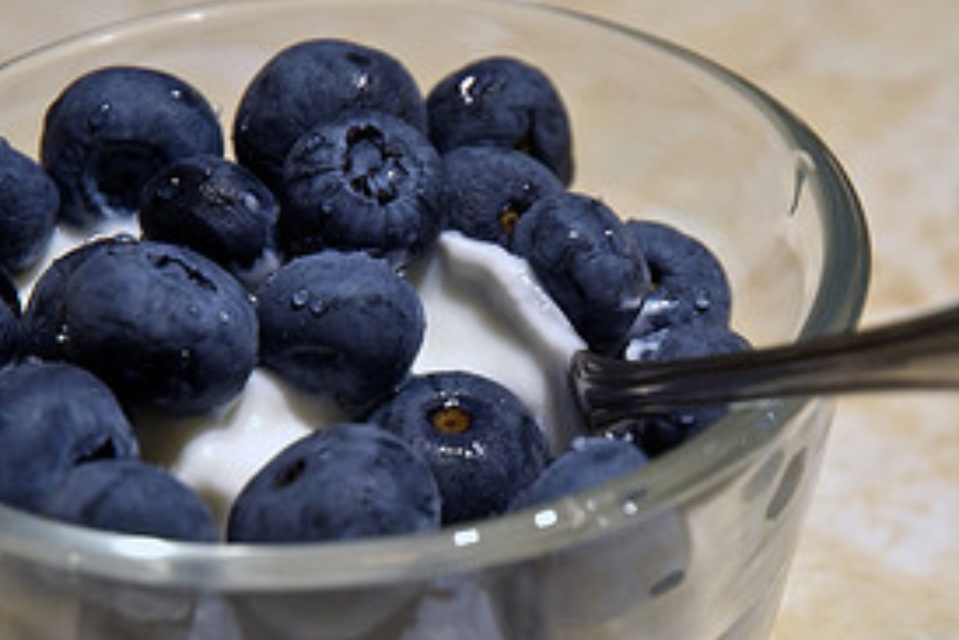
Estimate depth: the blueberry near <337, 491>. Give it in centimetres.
Maybe 26.7 centimetres.

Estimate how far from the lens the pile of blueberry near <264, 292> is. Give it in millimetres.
The pile of blueberry near <264, 292> sits about 298 millimetres away.

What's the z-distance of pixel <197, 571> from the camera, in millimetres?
The camera is 256 millimetres from pixel <197, 571>.

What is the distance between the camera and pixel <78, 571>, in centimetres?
25.9 centimetres or so.

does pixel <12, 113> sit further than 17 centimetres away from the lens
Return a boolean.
True

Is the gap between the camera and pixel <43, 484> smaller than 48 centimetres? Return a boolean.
True

